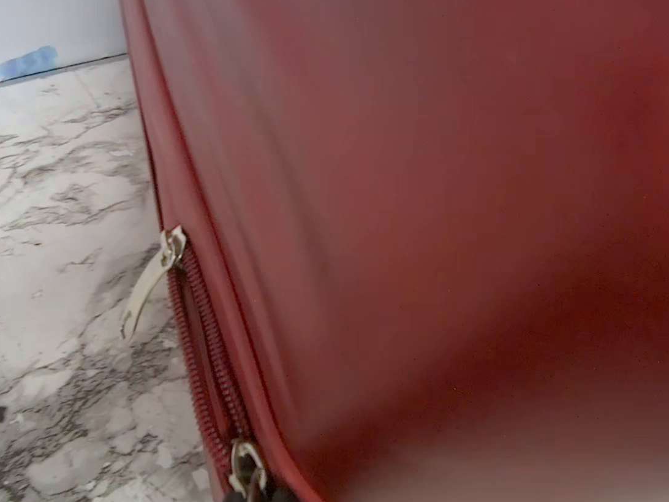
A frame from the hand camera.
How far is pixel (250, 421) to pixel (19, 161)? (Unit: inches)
around 12.5 in
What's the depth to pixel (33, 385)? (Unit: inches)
around 8.0 in
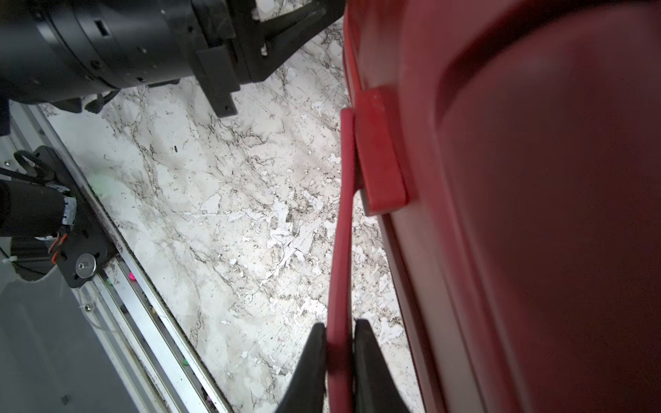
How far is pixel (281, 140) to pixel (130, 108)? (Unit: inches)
around 9.0 in
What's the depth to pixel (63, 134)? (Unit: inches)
around 13.2 in
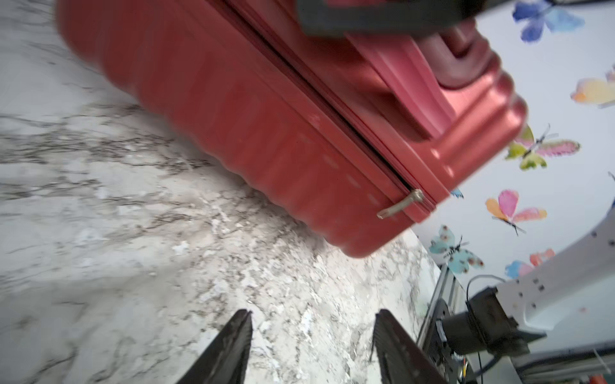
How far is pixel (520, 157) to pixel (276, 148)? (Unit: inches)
around 27.6 in
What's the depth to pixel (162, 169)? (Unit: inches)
around 10.1 in
